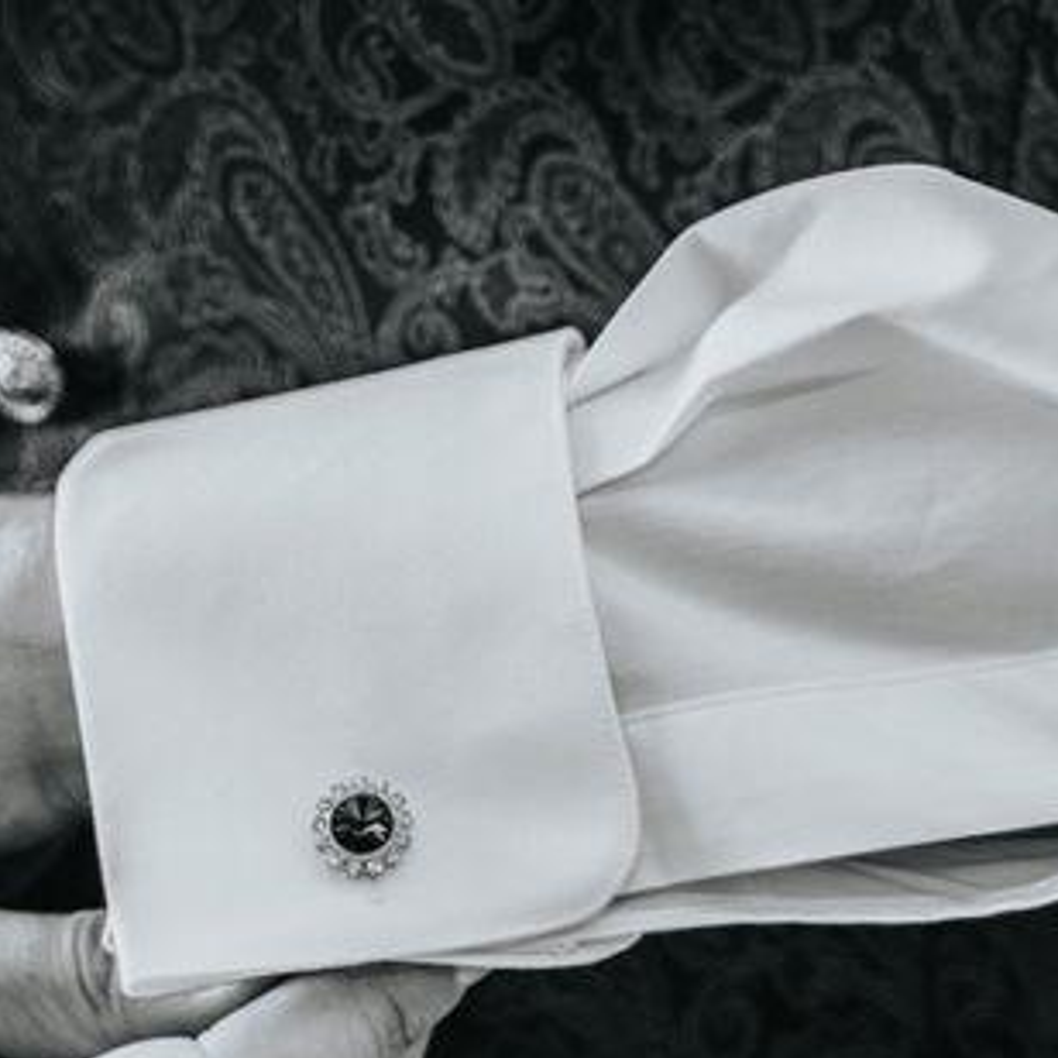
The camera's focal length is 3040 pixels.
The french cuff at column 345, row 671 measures 7.9 centimetres across.
